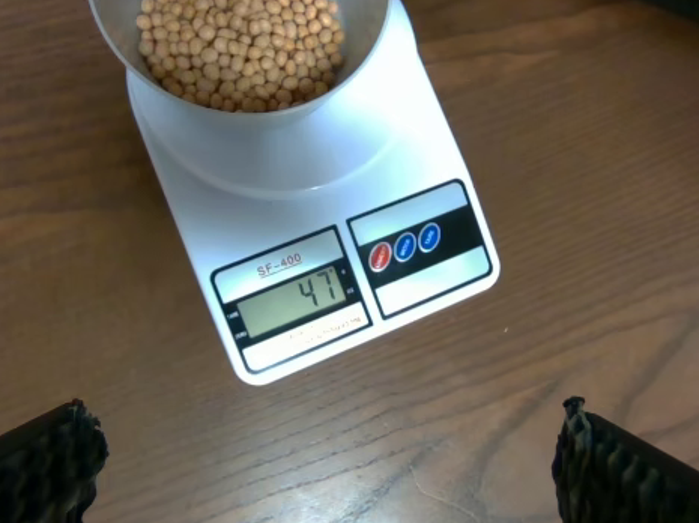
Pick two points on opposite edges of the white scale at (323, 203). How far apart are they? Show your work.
Physical size ≈ 15.1 cm
Edge pixels: (166, 194), (434, 91)
Size in pixels = √((434 - 166)² + (194 - 91)²) = 287 px
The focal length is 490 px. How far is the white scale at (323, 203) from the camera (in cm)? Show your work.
Depth = focal length · physical size / size in pixels = 490 · 15.1 / 287 = 25.8 cm
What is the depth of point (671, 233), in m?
0.302
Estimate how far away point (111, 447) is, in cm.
24.3
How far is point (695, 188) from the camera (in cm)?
30.8
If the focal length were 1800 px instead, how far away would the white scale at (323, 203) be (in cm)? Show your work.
Depth = focal length · physical size / size in pixels = 1800 · 15.1 / 287 = 94.7 cm
